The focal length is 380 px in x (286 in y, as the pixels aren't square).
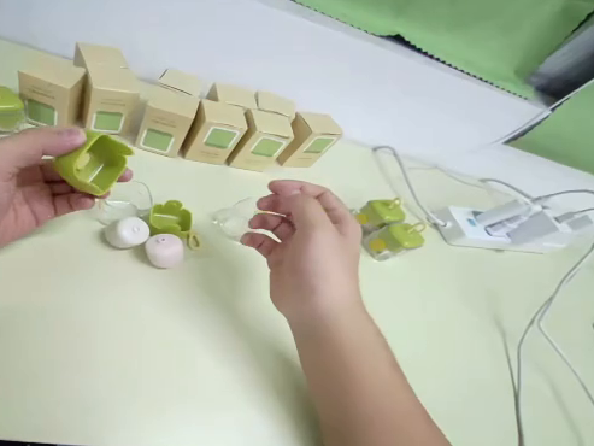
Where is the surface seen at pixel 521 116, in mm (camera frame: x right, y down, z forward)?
(285, -175, 717)

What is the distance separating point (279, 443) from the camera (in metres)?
0.28

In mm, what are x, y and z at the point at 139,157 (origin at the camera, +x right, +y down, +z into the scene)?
(-181, -104, 454)

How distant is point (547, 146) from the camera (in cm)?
79.4

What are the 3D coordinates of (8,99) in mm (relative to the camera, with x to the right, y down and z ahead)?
(-272, -163, 350)

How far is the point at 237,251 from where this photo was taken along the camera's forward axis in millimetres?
405

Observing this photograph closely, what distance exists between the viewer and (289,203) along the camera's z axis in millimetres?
299

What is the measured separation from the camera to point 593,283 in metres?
0.74

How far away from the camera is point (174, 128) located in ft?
1.44

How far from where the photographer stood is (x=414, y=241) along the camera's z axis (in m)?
0.51

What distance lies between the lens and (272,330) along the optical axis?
1.167 ft

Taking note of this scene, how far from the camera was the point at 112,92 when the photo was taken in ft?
1.33
